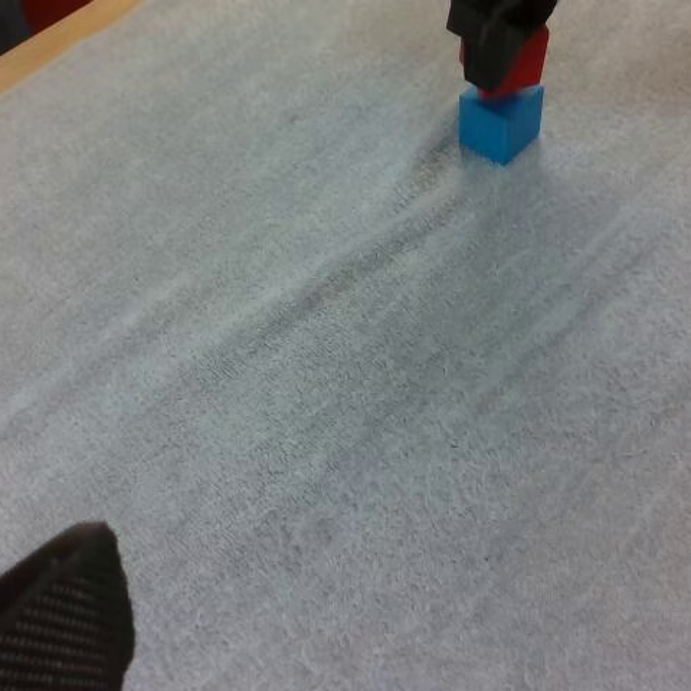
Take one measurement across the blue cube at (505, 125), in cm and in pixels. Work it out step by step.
Physical size ~ 5.3 cm
Endpoints: (459, 125), (539, 125)
Size in the image = 539 - 459 = 80 px
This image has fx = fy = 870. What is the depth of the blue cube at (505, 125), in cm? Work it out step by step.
Distance = focal length * physical size / size in the image = 870 * 5.3 / 80 = 57.6 cm
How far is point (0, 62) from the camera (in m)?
0.681
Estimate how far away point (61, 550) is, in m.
0.086
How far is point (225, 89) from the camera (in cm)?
64.5
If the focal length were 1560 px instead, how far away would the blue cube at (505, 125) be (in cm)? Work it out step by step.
Distance = focal length * physical size / size in the image = 1560 * 5.3 / 80 = 103.3 cm
